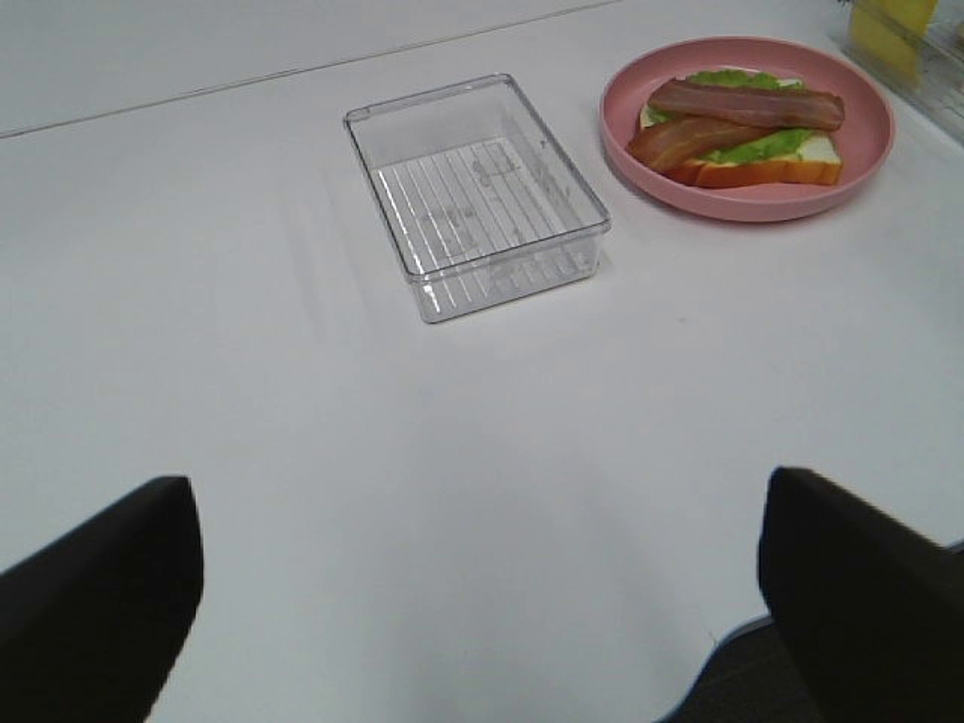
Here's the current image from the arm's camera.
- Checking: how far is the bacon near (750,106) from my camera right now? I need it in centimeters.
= 53.9
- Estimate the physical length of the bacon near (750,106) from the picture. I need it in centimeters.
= 13.9
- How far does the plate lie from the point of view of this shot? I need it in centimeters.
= 54.9
